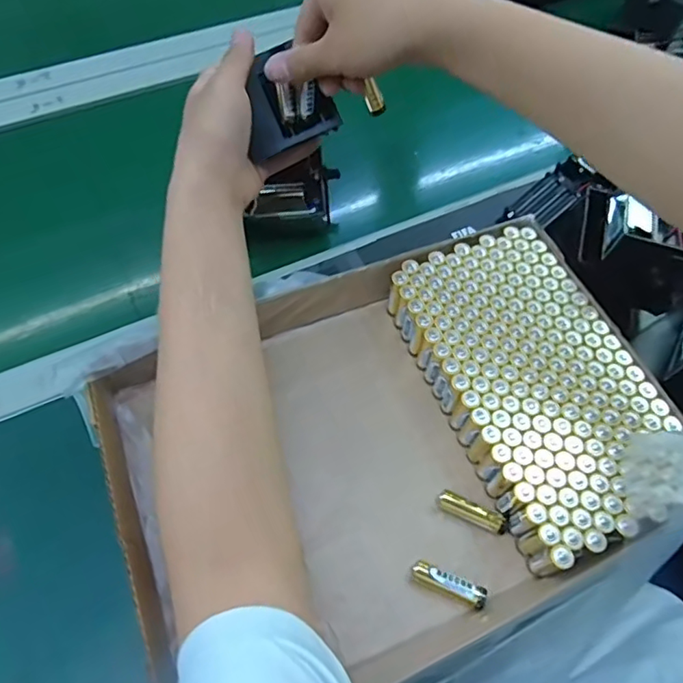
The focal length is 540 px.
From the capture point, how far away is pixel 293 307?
43.7cm

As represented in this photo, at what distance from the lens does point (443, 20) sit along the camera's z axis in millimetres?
325

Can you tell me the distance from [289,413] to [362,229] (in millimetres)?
705

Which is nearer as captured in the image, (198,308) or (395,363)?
(198,308)

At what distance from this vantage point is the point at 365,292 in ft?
1.466

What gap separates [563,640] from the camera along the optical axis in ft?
1.347

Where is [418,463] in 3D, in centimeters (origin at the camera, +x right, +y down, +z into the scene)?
(5.7, 9.0, 40.7)

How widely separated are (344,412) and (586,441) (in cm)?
17.3

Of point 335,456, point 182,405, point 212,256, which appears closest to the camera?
point 182,405

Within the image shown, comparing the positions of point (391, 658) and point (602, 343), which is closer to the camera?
point (391, 658)

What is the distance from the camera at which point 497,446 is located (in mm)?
370

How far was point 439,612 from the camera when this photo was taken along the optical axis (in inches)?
14.08

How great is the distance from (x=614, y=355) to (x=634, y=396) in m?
0.034

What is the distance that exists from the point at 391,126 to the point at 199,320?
717mm

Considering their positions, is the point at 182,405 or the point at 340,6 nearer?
the point at 182,405

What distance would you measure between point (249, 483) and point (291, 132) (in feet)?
0.915

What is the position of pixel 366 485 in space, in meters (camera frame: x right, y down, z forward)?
(0.018, 0.104, 0.398)

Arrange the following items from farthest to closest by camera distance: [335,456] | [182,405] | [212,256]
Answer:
[335,456] → [212,256] → [182,405]

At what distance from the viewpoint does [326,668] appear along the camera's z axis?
26.8 centimetres

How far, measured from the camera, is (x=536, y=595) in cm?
35.6

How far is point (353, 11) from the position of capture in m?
0.355

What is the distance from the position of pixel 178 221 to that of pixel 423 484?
0.828 feet

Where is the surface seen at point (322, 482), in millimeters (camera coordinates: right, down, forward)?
(-14, 103, 398)
